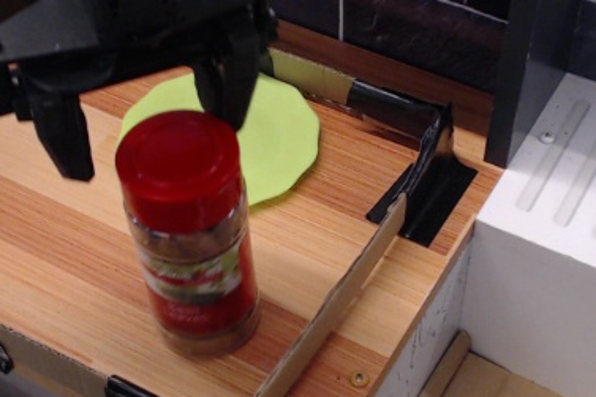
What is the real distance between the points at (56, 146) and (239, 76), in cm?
6.7
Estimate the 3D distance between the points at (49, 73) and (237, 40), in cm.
6.3
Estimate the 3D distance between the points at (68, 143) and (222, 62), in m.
0.059
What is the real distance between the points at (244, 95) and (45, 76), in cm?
7.2
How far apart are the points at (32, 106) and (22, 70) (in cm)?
1.2
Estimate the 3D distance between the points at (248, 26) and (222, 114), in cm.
4.1
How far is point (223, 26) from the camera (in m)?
0.329
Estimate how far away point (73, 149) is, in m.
0.330
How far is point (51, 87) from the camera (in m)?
0.308
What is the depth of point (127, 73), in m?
0.326
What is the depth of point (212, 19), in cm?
33.4
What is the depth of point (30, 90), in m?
0.307
